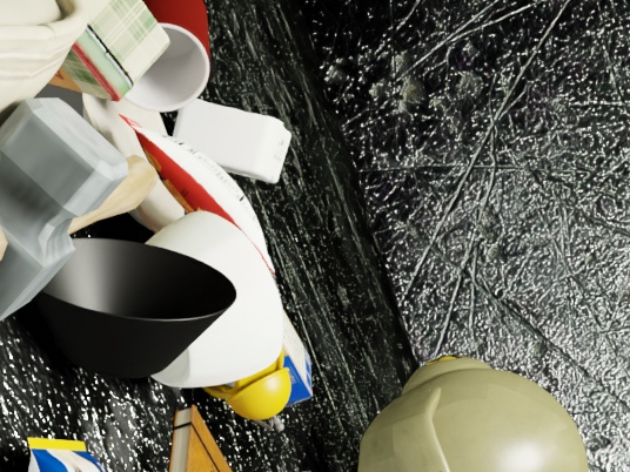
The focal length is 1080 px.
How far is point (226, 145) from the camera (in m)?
0.96
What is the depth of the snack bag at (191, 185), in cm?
75.9
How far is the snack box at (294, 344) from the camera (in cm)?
95.1
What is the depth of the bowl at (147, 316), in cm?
61.1
